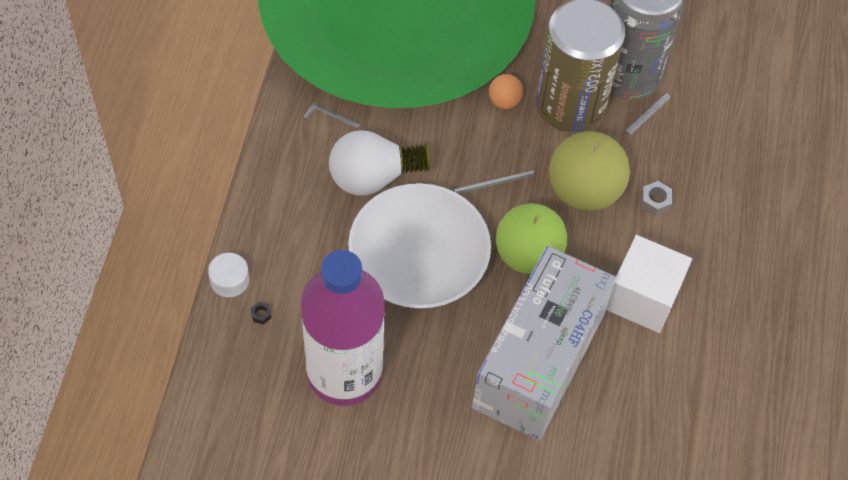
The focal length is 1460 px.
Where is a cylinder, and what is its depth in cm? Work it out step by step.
Pixel: (228, 274)
Opposite edges: (228, 253), (228, 296)
Apparent span = 296 - 253 = 43 px
Actual span ≈ 3.7 cm
Distance = focal length * actual span / apparent span = 1460 * 3.7 / 43 = 125.6 cm
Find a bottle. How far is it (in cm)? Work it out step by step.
Pixel: (343, 330)
Opposite edges: (303, 328), (383, 328)
Apparent span = 383 - 303 = 80 px
Actual span ≈ 6.1 cm
Distance = focal length * actual span / apparent span = 1460 * 6.1 / 80 = 111.3 cm
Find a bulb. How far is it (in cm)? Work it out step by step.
Pixel: (373, 162)
Opposite edges: (372, 193), (385, 139)
Apparent span = sqrt((385 - 372)^2 + (193 - 139)^2) = 56 px
Actual span ≈ 4.9 cm
Distance = focal length * actual span / apparent span = 1460 * 4.9 / 56 = 127.8 cm
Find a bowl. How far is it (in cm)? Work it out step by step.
Pixel: (421, 244)
Opposite edges: (383, 192), (461, 295)
Apparent span = sqrt((461 - 383)^2 + (295 - 192)^2) = 129 px
Actual span ≈ 11.6 cm
Distance = focal length * actual span / apparent span = 1460 * 11.6 / 129 = 131.3 cm
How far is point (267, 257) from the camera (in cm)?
127.4
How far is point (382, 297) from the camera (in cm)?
111.2
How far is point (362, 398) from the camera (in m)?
1.205
